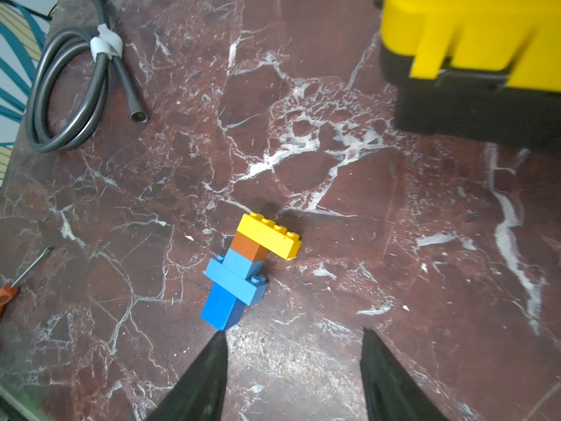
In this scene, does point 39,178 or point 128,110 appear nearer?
point 128,110

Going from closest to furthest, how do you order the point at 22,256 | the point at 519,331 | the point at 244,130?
the point at 519,331 → the point at 244,130 → the point at 22,256

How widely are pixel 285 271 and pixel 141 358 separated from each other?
230 mm

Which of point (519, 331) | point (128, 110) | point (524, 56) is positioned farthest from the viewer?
point (128, 110)

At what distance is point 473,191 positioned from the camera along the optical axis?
21.4cm

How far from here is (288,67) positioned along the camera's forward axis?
29.9 cm

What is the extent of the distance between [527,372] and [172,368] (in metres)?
0.366

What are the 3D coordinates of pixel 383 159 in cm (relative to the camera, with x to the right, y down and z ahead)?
(11.0, -5.1, 24.6)

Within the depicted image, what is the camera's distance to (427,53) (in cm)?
11.1

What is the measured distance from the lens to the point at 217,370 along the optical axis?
84 millimetres

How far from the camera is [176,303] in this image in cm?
31.7

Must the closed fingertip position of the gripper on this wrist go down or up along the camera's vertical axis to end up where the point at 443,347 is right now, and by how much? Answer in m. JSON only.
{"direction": "down", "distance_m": 0.067}

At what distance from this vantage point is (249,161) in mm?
303

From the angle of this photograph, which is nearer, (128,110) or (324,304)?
(324,304)

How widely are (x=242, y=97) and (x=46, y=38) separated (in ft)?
1.667

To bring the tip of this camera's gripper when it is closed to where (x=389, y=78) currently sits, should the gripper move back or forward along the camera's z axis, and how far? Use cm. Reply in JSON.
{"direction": "forward", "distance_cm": 5.2}

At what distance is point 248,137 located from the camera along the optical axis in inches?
12.12

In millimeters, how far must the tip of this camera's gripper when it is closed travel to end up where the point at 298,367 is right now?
190

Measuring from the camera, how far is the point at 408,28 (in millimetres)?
109

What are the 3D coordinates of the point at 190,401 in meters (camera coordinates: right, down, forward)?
(-0.024, 0.047, 0.065)

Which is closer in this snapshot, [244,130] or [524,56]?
[524,56]

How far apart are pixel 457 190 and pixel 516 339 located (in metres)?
0.127

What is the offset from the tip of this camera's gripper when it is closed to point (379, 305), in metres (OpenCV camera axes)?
(0.093, 0.039, 0.136)

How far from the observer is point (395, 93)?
0.249 m

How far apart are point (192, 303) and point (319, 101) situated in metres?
0.282

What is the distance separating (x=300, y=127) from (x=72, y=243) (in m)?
0.405

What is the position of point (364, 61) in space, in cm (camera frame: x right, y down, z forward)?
(9.7, -16.0, 26.5)
